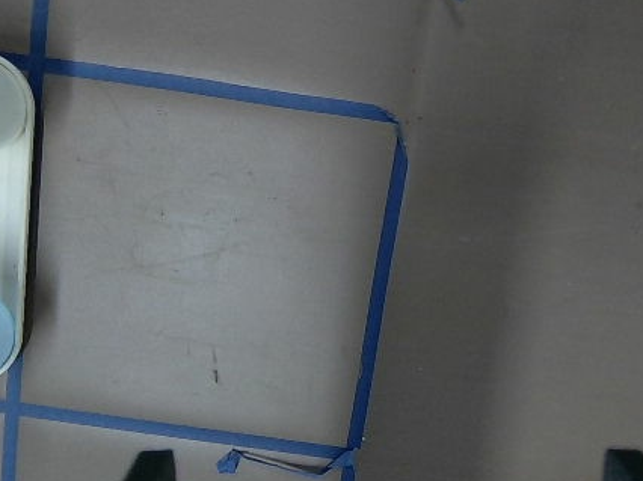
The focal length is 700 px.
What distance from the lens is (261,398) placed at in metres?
0.49

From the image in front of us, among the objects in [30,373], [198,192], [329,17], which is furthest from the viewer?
[30,373]

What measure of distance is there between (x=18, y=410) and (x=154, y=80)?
0.822 ft

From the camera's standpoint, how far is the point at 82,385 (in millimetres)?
494

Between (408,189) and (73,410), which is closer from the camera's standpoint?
(408,189)

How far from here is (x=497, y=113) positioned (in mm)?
442

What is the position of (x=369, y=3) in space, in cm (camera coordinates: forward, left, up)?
(43.0, -3.0, 14.8)

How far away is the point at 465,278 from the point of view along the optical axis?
0.47 metres

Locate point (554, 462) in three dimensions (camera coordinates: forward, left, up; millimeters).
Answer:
(494, -164, -156)

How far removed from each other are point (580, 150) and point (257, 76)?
0.21 meters

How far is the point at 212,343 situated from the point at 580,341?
0.25 m

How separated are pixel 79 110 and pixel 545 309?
1.095ft

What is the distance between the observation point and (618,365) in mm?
476

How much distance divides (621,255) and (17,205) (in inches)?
15.74

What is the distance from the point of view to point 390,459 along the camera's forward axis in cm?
49.8

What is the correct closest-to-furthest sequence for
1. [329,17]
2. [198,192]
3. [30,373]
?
1. [329,17]
2. [198,192]
3. [30,373]

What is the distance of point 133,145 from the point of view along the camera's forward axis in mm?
456

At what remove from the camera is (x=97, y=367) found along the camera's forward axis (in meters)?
0.49

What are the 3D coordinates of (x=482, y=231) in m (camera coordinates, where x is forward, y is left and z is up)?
(0.459, -0.106, 0.006)

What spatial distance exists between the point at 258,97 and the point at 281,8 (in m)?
0.06

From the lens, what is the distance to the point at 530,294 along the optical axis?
1.534 feet

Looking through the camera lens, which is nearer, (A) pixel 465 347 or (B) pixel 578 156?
(B) pixel 578 156

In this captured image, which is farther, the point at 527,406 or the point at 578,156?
the point at 527,406
